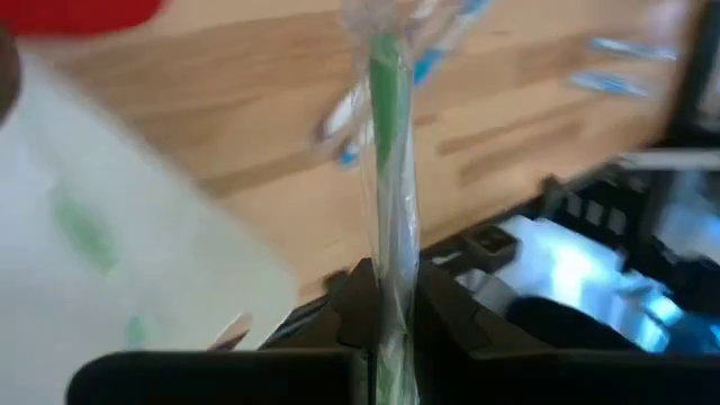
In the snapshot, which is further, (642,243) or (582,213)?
(582,213)

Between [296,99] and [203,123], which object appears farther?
[296,99]

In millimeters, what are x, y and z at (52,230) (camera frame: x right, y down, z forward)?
(-176, 14, 204)

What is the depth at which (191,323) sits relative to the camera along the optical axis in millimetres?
277

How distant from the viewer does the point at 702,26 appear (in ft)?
1.65

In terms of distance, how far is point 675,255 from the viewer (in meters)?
0.64

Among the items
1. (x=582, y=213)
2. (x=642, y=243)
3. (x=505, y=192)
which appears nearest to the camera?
(x=505, y=192)

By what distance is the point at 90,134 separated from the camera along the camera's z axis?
201 millimetres

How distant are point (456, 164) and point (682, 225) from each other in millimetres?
556

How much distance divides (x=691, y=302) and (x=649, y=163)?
259 millimetres

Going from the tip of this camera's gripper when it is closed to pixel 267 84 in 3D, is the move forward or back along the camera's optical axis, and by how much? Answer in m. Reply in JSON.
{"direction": "forward", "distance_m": 0.132}

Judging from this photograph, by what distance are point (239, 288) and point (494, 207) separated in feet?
0.96

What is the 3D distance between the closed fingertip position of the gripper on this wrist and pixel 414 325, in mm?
26

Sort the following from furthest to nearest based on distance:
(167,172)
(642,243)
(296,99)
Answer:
(642,243)
(296,99)
(167,172)

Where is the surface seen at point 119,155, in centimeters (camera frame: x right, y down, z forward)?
(-14.2, -3.0, 21.2)

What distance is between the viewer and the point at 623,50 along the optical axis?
0.44 meters

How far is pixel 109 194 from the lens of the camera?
216 millimetres

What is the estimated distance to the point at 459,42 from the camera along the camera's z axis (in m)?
0.31

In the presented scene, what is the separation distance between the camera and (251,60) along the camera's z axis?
0.23 m

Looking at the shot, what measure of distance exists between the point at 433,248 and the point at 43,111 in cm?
32.9

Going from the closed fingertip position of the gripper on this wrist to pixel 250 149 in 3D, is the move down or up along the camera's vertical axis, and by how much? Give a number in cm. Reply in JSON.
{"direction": "up", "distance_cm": 5.8}

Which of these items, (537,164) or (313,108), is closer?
(313,108)

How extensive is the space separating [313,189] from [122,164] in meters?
0.13

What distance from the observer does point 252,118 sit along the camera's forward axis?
0.24 meters

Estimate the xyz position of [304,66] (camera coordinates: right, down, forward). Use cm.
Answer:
(-4.0, -9.5, 24.9)

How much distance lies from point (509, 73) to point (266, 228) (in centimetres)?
27.1

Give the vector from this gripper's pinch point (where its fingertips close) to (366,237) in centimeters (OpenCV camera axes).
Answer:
(-0.7, 1.0, 22.9)
